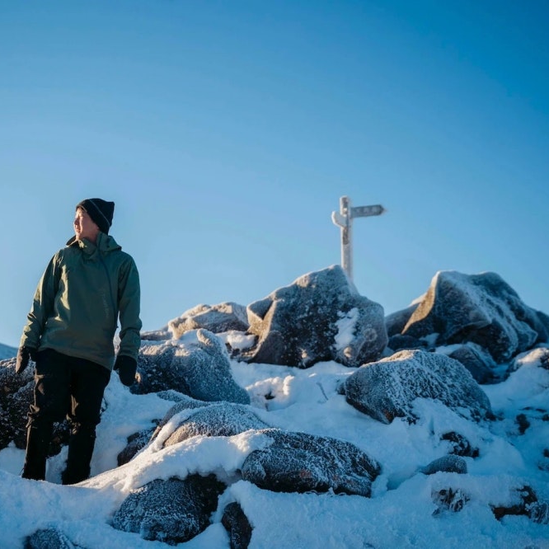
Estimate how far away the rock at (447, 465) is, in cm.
436.7
